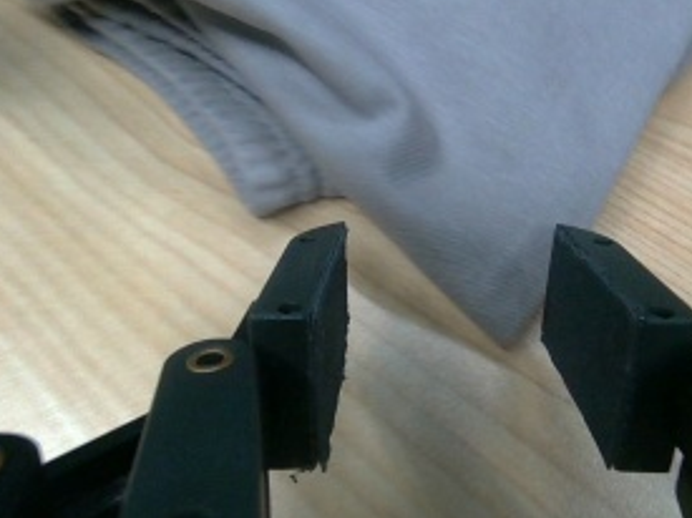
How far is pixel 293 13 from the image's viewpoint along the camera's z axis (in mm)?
118

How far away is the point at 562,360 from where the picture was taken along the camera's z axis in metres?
0.090

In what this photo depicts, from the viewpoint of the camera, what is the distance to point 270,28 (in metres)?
0.120

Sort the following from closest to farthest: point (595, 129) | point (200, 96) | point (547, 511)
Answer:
point (547, 511) < point (595, 129) < point (200, 96)

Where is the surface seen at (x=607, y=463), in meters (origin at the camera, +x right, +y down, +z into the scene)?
(0.036, 0.029, 0.073)

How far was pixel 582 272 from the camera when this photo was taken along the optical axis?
0.264ft

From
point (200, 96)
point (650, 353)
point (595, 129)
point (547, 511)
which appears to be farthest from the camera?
point (200, 96)

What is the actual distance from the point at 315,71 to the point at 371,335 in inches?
2.36

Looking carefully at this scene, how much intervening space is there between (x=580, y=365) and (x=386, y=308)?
5.1 centimetres

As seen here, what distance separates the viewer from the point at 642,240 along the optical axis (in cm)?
12.7

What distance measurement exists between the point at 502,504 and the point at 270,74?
104 mm

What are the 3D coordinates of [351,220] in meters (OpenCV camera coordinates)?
(0.002, -0.009, 0.128)

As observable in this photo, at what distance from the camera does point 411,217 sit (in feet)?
0.355

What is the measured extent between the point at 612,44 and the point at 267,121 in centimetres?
9.3

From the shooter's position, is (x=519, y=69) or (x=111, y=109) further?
(x=111, y=109)

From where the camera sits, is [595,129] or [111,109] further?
[111,109]

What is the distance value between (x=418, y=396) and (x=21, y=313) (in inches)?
3.63

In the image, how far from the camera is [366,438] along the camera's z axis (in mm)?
112

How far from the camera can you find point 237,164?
13.9cm

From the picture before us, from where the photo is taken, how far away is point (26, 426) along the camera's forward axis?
118mm

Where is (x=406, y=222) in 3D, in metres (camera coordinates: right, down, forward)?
(0.012, -0.007, 0.108)

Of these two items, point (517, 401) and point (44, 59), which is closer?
point (517, 401)

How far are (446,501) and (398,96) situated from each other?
0.083 m
